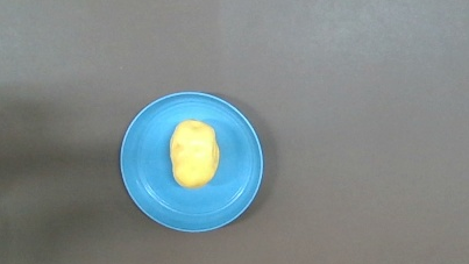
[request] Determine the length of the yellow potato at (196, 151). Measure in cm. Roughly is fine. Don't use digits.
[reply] nine centimetres
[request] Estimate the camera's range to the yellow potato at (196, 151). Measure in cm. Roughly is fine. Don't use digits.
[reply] fifty-nine centimetres
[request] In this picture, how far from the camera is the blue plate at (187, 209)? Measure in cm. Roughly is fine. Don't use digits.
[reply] sixty-five centimetres
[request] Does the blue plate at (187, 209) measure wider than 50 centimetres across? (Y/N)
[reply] N
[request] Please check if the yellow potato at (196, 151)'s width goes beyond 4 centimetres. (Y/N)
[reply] Y
